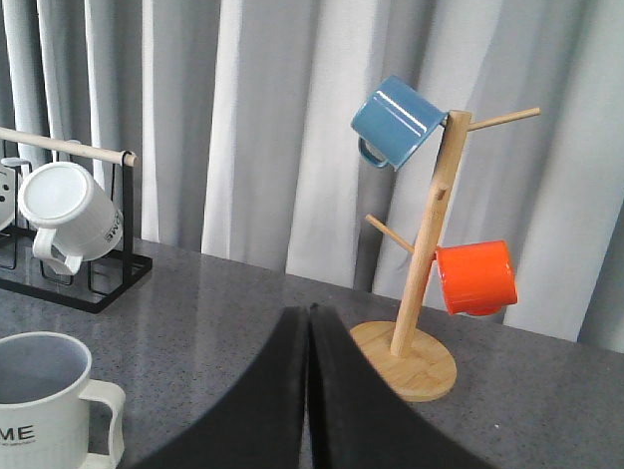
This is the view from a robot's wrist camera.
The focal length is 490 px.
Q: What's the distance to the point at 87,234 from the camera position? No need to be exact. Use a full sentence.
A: Measured from the camera, the point at 87,234 is 54 centimeters away.
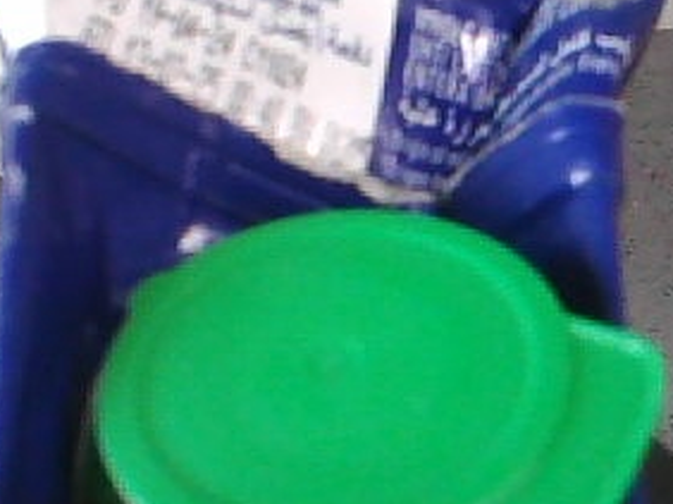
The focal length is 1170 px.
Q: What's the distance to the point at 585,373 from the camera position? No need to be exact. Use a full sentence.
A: Measured from the camera, the point at 585,373 is 7 centimeters away.
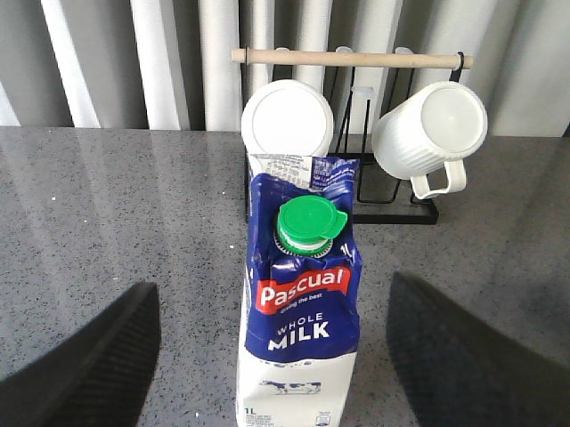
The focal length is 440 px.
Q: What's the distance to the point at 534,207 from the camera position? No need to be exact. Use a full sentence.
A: Measured from the camera, the point at 534,207 is 54 centimeters away.
